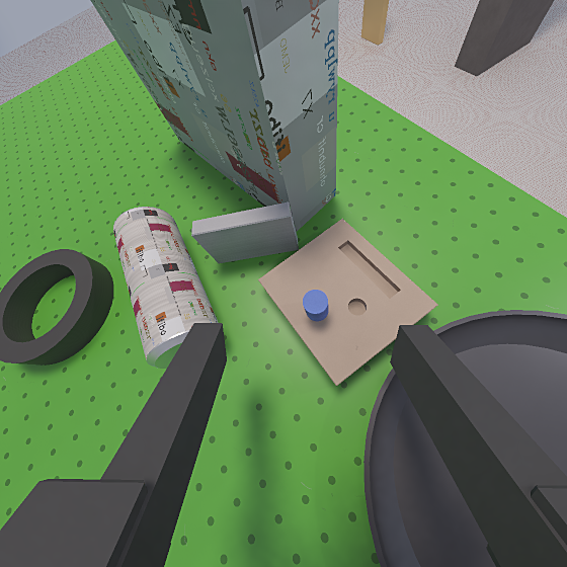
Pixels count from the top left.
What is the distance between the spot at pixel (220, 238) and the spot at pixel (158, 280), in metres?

Approximately 0.06 m.

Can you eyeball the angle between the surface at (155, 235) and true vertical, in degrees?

Approximately 54°.

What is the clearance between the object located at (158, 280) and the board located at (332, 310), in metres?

Approximately 0.04 m.

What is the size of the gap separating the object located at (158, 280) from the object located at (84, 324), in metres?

Approximately 0.04 m.

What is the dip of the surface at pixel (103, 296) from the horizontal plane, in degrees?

Approximately 90°.

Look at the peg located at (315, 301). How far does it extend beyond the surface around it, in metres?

Approximately 0.02 m.

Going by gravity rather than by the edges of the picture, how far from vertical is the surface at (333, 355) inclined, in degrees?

Approximately 90°.

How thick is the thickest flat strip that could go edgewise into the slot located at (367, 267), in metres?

Approximately 0.01 m.

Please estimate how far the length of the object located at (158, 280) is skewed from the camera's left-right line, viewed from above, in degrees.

Approximately 61°.

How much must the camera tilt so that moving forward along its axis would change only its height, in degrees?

Approximately 25°.

